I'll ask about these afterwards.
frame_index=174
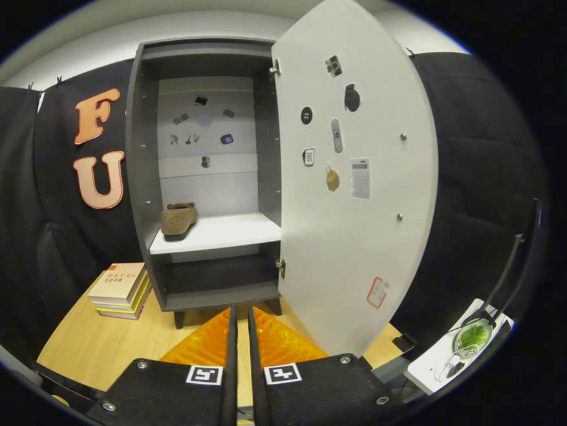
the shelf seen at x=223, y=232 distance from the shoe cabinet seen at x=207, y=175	10.9 inches
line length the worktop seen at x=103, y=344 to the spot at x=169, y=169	27.5 inches
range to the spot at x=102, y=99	25.2 inches
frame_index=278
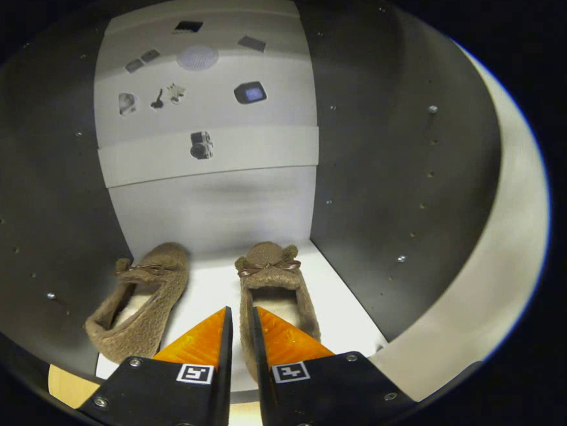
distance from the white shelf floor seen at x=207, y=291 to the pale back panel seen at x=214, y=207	6.2 inches
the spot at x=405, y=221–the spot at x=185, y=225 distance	12.7 inches
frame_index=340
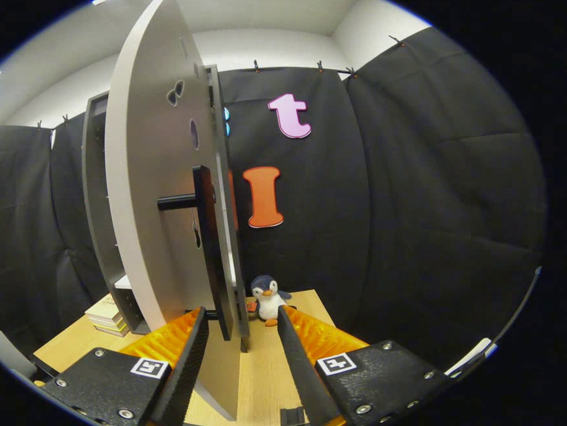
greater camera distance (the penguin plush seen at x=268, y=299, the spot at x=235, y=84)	the spot at x=235, y=84
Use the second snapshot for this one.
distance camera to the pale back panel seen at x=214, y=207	13.3 inches
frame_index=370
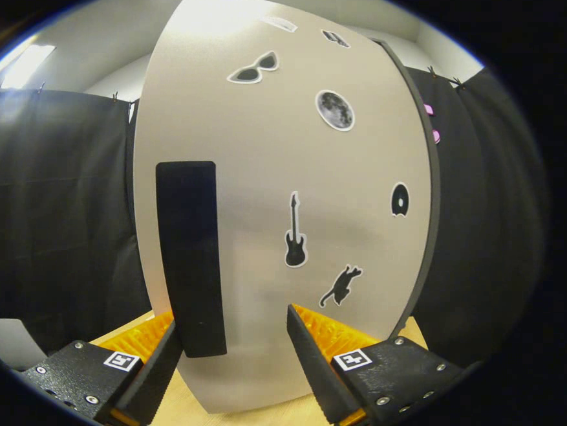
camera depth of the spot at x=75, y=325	19.8 inches
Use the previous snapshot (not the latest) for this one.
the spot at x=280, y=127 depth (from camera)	44.1 inches
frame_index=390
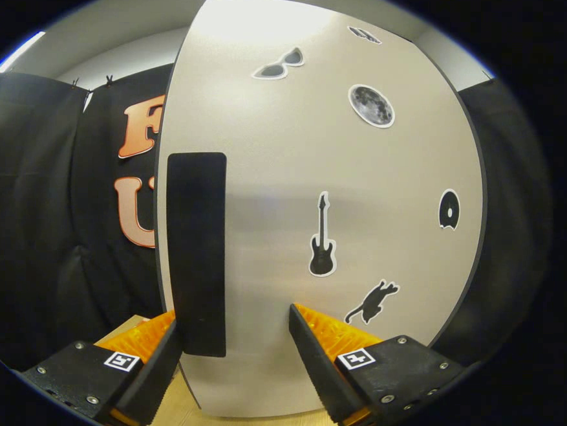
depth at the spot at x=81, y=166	19.1 inches
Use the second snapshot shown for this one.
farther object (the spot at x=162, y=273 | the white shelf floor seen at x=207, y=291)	the white shelf floor seen at x=207, y=291
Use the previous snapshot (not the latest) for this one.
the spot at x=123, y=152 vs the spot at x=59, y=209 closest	the spot at x=59, y=209
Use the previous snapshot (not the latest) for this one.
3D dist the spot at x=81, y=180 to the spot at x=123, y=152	12.7 inches
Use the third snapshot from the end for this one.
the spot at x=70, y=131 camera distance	30.7 inches
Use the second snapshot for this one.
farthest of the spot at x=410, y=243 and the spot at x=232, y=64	the spot at x=232, y=64
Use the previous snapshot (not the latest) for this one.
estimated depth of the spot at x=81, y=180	26.1 inches
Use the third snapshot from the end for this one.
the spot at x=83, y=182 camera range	13.9 inches
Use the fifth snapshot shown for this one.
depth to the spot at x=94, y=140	19.7 inches
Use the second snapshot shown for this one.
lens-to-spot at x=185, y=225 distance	13.1 inches
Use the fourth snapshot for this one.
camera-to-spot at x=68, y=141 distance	22.5 inches
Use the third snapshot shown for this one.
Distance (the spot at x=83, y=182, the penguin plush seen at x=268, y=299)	28.4 inches
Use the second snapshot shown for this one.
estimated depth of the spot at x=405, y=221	7.4 inches
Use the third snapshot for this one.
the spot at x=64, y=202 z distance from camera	31.5 inches
